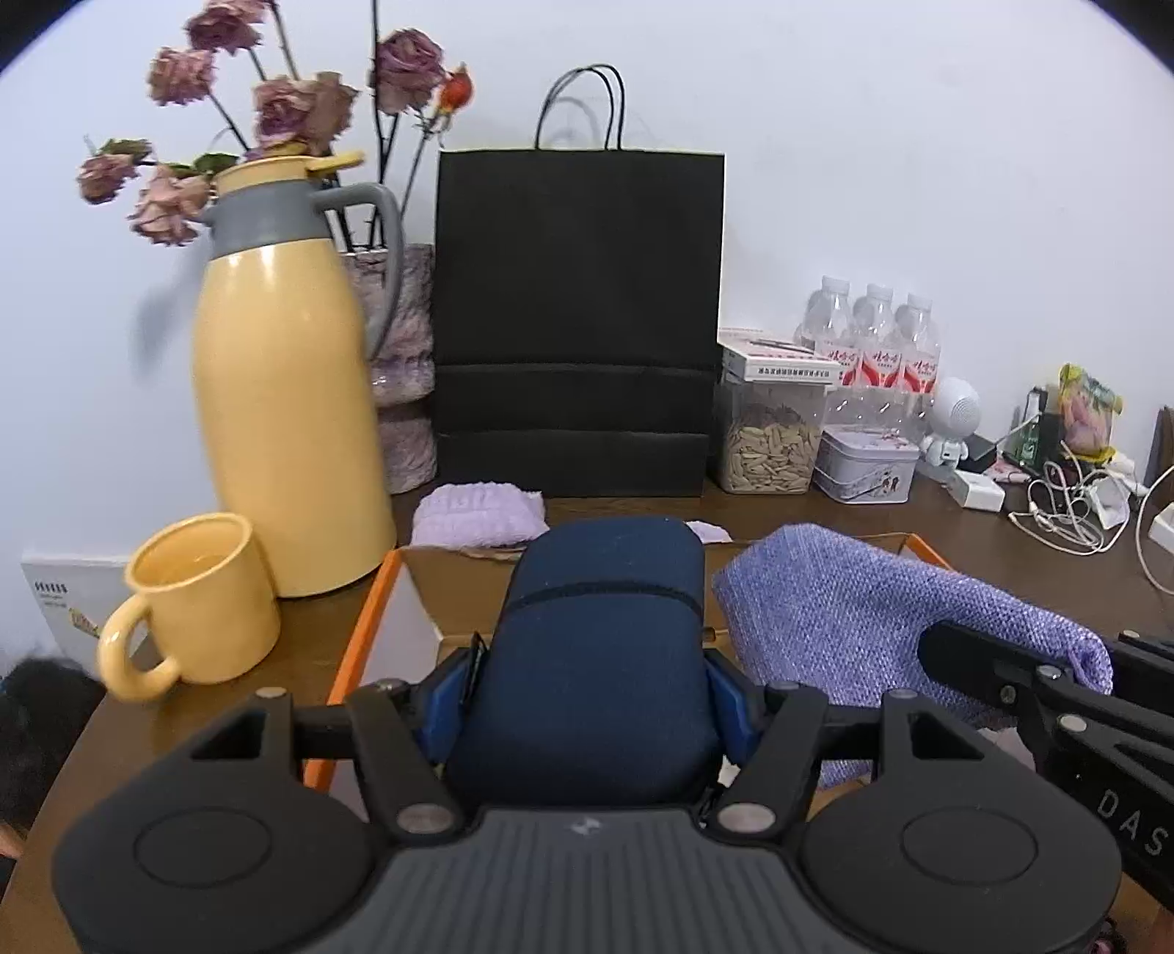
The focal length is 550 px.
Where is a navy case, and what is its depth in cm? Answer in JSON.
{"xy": [603, 630], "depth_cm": 13.4}
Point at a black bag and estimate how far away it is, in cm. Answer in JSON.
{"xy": [580, 315], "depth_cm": 45.2}
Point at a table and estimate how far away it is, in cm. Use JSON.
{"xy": [990, 558], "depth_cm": 43.2}
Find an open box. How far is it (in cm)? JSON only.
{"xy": [383, 587], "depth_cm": 26.3}
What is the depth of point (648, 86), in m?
0.432
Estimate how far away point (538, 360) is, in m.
0.471
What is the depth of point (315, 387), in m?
0.318
